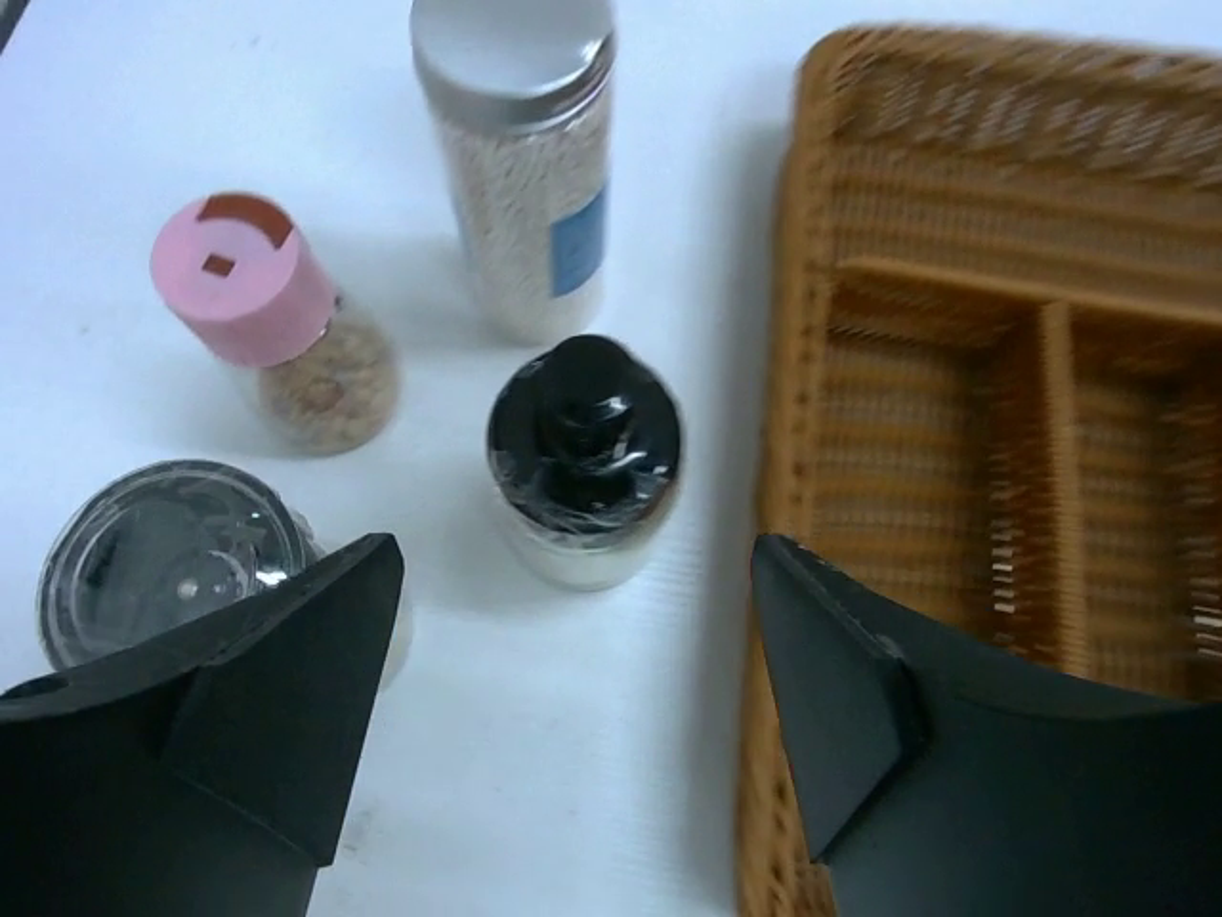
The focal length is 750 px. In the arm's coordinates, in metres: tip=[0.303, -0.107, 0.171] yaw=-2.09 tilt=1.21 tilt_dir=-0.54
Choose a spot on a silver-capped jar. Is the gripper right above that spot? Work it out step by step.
Silver-capped jar: at (516, 71)
Spot straight below the gripper: (563, 640)
Gap right in the picture ≈ -0.017 m
Gap up in the picture ≈ 0.137 m
Picture right, in the arm's axes = (cos(yaw), sin(yaw)) = (cos(-2.09), sin(-2.09)) = (-0.496, -0.868)
Picture up, in the arm's axes = (-sin(yaw), cos(yaw)) = (0.868, -0.496)
Move = gap right × picture right + gap up × picture up = -0.017 × (-0.496, -0.868) + 0.137 × (0.868, -0.496) = (0.127, -0.053) m
New position = tip + move = (0.303, -0.107) + (0.127, -0.053) = (0.430, -0.160) m
Distance to move = √(0.127² + (-0.053)²) = 0.138 m
Lined up (within 0.02 m)? 0.138 ≥ 0.02, so no
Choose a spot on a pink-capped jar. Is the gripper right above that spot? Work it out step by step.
Pink-capped jar: at (239, 276)
Spot straight below the gripper: (563, 640)
Gap right in the picture ≈ -0.103 m
Gap up in the picture ≈ 0.098 m
Picture right, in the arm's axes = (cos(yaw), sin(yaw)) = (cos(-2.09), sin(-2.09)) = (-0.496, -0.868)
Picture up, in the arm's axes = (-sin(yaw), cos(yaw)) = (0.868, -0.496)
Move = gap right × picture right + gap up × picture up = -0.103 × (-0.496, -0.868) + 0.098 × (0.868, -0.496) = (0.136, 0.041) m
New position = tip + move = (0.303, -0.107) + (0.136, 0.041) = (0.439, -0.066) m
Distance to move = √(0.136² + 0.041²) = 0.142 m
Lined up (within 0.02 m)? 0.142 ≥ 0.02, so no
